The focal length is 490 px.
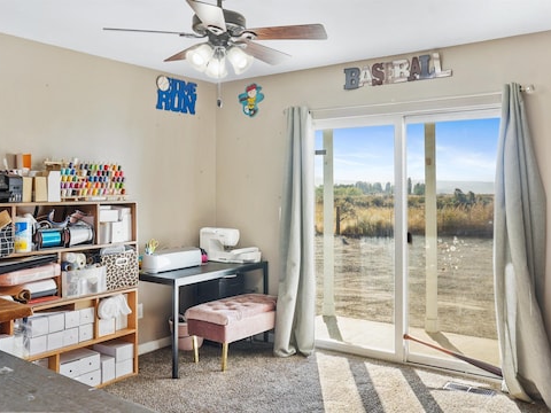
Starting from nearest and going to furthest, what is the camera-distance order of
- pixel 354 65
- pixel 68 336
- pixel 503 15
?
pixel 503 15 < pixel 68 336 < pixel 354 65

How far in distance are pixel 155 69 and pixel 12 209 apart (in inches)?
68.7

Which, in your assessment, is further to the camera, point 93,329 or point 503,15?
point 93,329

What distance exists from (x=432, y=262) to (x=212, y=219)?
84.6 inches

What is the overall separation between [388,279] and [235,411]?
5.32 ft

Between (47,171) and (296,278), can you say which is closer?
(47,171)

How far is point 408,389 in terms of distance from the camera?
10.7ft

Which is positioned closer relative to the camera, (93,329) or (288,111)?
(93,329)

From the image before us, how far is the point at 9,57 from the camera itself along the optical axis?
337 centimetres

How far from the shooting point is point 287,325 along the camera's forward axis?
3.98 metres

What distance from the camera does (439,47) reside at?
137 inches

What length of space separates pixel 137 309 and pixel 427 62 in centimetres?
286

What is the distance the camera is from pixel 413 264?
3.78 m

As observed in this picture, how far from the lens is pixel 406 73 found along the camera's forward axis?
368 cm

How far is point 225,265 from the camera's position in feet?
13.7

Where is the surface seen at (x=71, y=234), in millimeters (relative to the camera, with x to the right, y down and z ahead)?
(-1353, 188, 3349)

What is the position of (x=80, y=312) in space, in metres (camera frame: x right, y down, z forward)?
(-1.31, 0.72, 3.38)

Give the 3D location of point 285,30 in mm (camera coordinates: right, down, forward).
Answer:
(46, -809, 2240)

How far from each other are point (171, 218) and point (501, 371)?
2.93m

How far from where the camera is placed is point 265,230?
447cm

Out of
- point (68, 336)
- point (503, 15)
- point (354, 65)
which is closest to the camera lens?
point (503, 15)

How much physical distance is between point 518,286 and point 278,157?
2241 mm

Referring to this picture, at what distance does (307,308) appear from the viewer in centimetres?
404
